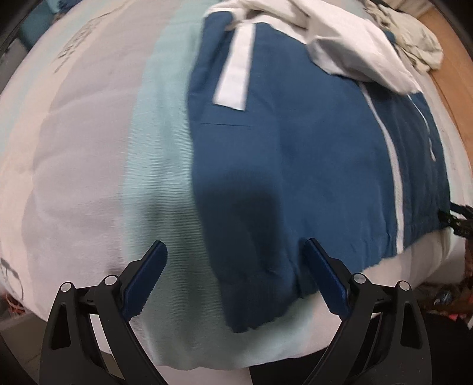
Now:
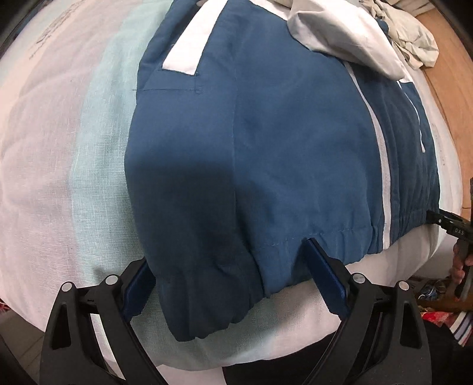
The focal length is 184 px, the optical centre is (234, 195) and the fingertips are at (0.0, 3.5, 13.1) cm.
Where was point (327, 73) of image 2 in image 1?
[345, 96]
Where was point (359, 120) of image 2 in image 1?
[373, 138]
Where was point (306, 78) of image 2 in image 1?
[328, 103]
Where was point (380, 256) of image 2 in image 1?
[395, 260]
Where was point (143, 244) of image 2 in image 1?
[210, 257]
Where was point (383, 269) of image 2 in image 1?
[397, 272]
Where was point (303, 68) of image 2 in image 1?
[325, 94]
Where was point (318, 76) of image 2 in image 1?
[338, 100]
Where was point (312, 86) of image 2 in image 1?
[334, 110]
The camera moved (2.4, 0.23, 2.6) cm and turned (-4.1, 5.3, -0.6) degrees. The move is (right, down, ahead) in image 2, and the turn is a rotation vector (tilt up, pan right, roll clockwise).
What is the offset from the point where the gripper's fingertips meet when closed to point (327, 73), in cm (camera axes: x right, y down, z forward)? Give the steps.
In image 1: (345, 96)
Lens distortion: too large to triangulate
Depth ≈ 14.5 cm
Right of the camera ≈ 9.9 cm
Down from the camera ≈ -13.0 cm
Offset = (right, down, depth) − fingertips = (9.9, -13.0, 14.5) − (0.0, 3.5, 13.1) = (9.9, -16.5, 1.4) cm
Between the fingers? no
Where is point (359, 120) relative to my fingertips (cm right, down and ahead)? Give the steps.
In image 1: (373, 138)
Lens distortion: too large to triangulate
Depth ≈ 14.5 cm
Right of the camera ≈ 12.8 cm
Down from the camera ≈ -7.7 cm
Offset = (right, down, depth) − fingertips = (12.8, -7.7, 14.5) − (0.0, 3.5, 13.1) = (12.8, -11.2, 1.4) cm
Between the fingers? no
